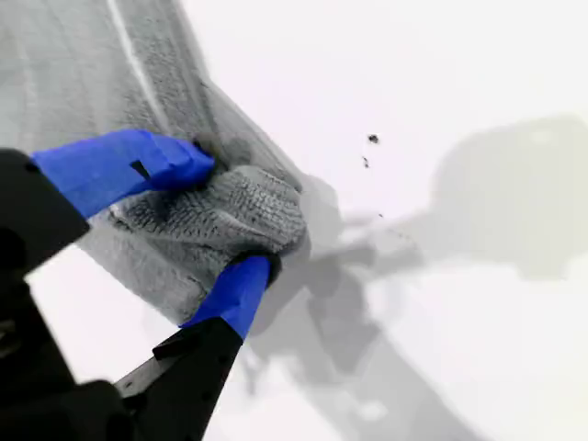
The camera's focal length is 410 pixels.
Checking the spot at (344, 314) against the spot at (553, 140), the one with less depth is the spot at (553, 140).
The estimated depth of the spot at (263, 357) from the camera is 20 cm.
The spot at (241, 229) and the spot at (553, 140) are 10 cm apart.
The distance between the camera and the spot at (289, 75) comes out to 14 cm.
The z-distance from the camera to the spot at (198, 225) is 15 cm.
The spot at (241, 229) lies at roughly 15 cm from the camera.
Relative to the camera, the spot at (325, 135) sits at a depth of 15 cm.
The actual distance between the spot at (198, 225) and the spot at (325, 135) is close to 6 cm.
